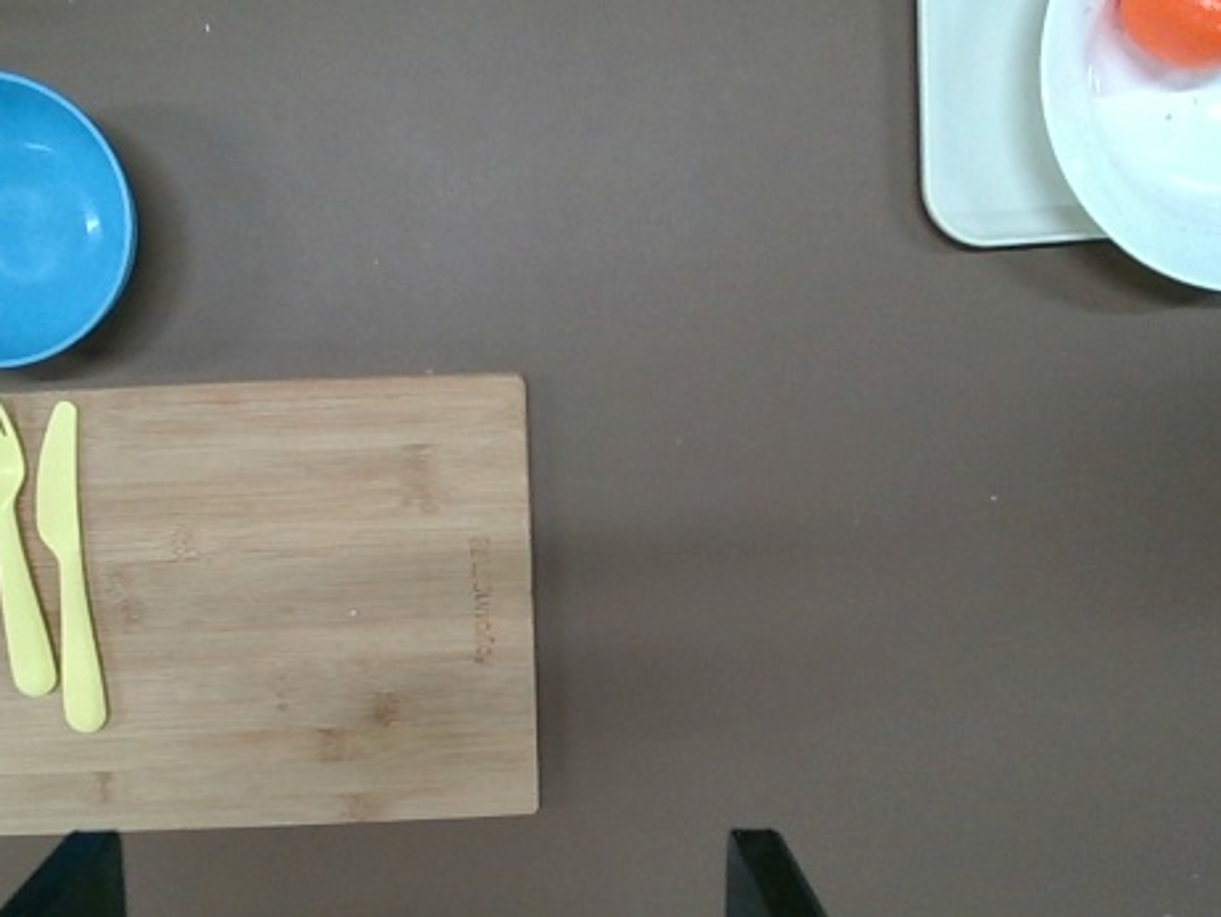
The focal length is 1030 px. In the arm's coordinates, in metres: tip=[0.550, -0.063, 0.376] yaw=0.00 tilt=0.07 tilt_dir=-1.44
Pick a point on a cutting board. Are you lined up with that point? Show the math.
Cutting board: at (310, 545)
Spot straight below the gripper: (465, 475)
Offset right in the picture ≈ -0.081 m
Offset up in the picture ≈ -0.034 m
Picture right, in the arm's axes = (cos(yaw), sin(yaw)) = (cos(0.00), sin(0.00)) = (1.000, 0.000)
Picture up, in the arm's axes = (-sin(yaw), cos(yaw)) = (0.000, 1.000)
Move = offset right * picture right + offset up * picture up = -0.081 * (1.000, 0.000) + (-0.034) * (0.000, 1.000) = (-0.081, -0.034) m
Target = tip + move = (0.550, -0.063) + (-0.081, -0.034) = (0.469, -0.097) m
Distance to move = sqrt((-0.081)^2 + (-0.034)^2) = 0.088 m
Lined up (within 0.02 m)? 0.088 >= 0.02, so no
